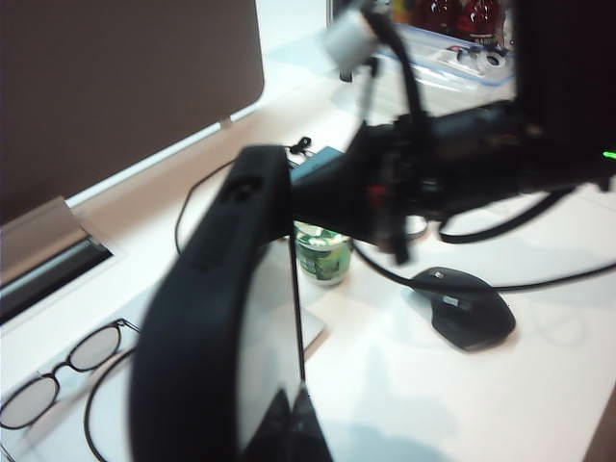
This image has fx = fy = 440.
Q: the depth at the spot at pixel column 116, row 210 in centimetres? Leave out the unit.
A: 66.9
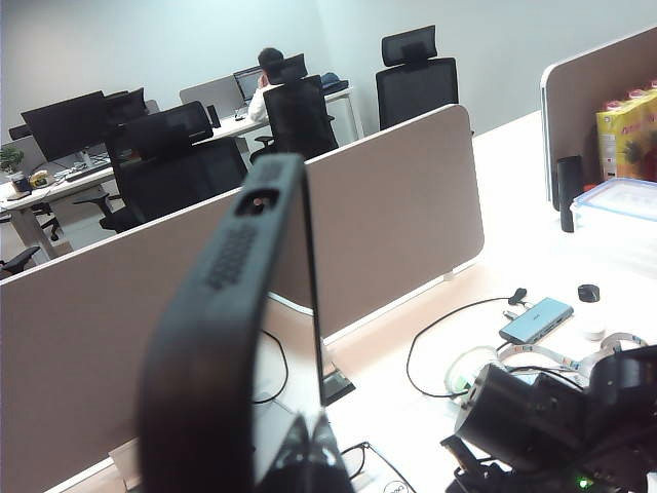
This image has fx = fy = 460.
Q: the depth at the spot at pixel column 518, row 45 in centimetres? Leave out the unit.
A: 286.7
